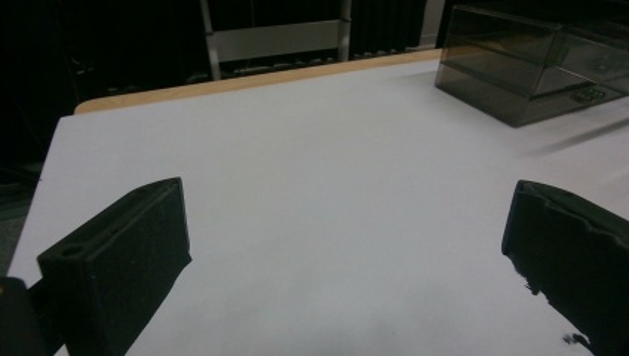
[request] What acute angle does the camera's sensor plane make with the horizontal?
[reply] around 52°
